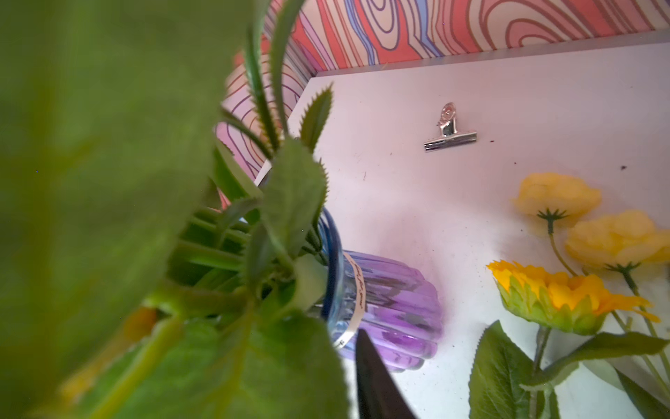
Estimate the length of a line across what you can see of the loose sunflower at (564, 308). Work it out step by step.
Physical size ≈ 3.7 cm
Edges: (561, 330), (569, 277)
Apparent size = sqrt((569 - 561)^2 + (330 - 277)^2) = 54 px
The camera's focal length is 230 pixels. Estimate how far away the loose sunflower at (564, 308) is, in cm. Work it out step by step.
Distance from the camera = focal length * physical size / apparent size = 230 * 3.7 / 54 = 15.8 cm
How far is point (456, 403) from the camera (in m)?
0.224
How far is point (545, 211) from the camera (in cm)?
21.9
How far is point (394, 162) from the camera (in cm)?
36.9
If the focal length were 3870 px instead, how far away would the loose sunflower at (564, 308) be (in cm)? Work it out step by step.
Distance from the camera = focal length * physical size / apparent size = 3870 * 3.7 / 54 = 265.2 cm
